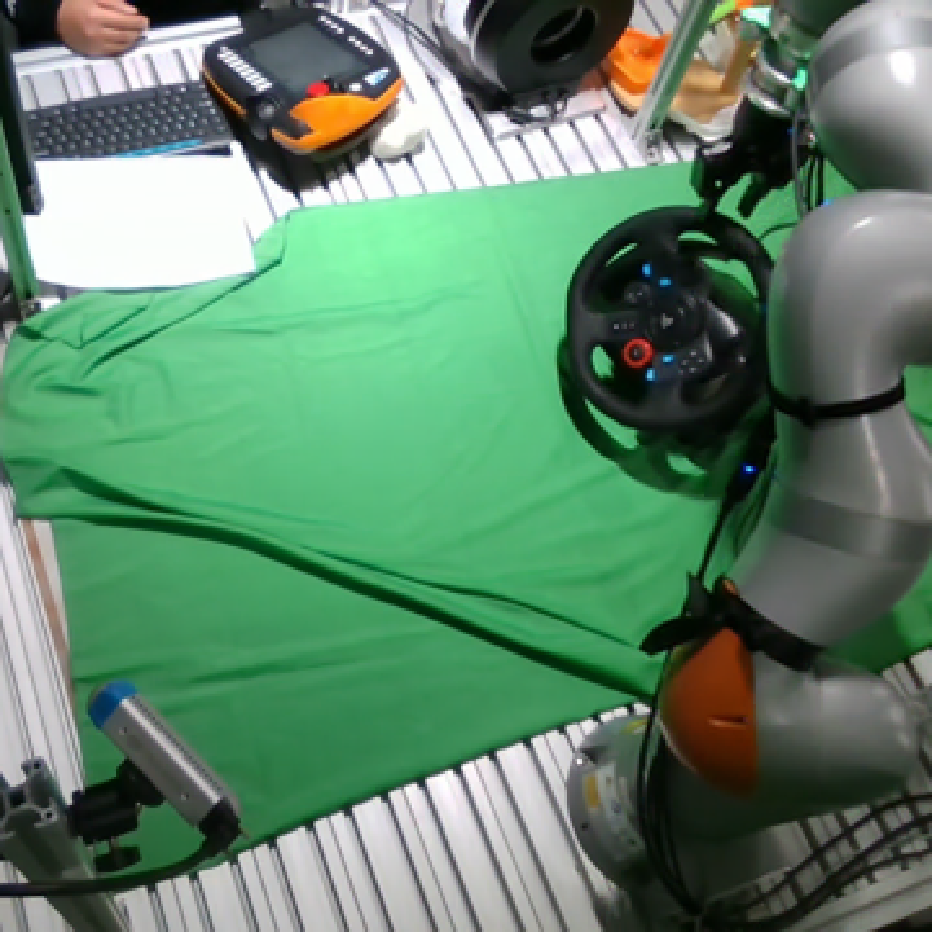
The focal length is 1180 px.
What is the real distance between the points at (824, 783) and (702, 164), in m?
0.69
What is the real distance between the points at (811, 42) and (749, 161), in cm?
16.7
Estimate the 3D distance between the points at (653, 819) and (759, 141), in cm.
72.1
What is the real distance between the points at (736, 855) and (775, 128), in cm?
74.8
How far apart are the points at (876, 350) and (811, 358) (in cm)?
4.6
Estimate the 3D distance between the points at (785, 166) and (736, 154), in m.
0.10
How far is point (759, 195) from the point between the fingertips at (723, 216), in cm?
4.6
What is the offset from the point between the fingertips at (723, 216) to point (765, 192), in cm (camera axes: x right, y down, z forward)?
3.7, -2.0, -3.4
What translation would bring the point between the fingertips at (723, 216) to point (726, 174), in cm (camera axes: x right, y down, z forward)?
-1.7, -3.3, -6.4
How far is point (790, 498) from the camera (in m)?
0.96
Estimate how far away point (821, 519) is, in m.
0.93
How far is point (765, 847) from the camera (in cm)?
111.4
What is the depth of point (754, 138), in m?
1.27
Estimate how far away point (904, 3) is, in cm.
97.9
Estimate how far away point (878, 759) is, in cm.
96.8
